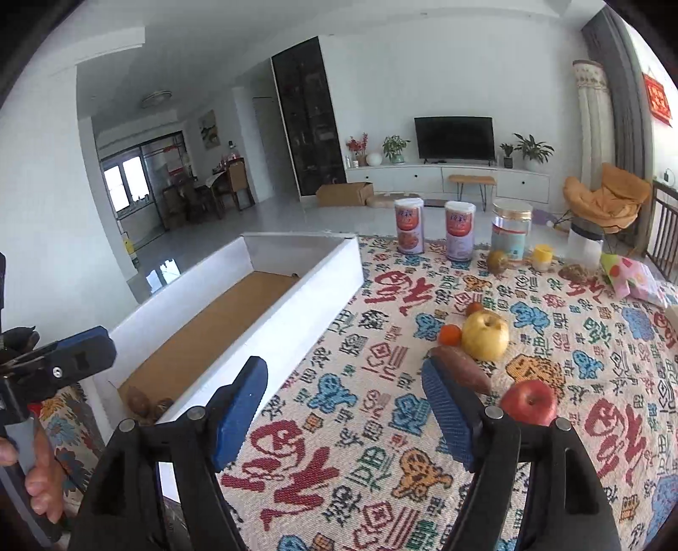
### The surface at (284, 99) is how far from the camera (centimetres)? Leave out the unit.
275.0

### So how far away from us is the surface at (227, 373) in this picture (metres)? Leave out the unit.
0.244

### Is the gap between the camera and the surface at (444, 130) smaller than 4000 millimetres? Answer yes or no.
Yes

